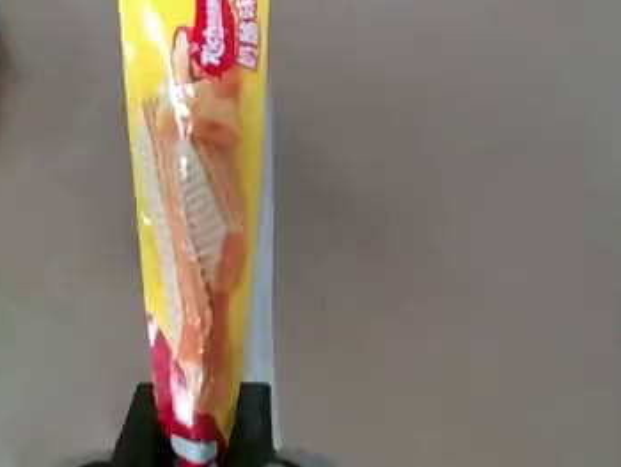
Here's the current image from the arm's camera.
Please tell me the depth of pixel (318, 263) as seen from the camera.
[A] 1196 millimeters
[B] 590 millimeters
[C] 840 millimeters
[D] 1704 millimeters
[B]
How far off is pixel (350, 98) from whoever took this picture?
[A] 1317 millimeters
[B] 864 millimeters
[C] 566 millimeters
[C]
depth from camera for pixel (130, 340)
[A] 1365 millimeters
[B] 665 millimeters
[B]
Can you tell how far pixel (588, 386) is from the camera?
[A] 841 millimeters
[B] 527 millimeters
[B]
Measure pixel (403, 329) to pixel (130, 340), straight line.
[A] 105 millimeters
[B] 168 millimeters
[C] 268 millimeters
[C]
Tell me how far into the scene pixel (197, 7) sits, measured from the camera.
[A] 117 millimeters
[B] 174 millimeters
[A]
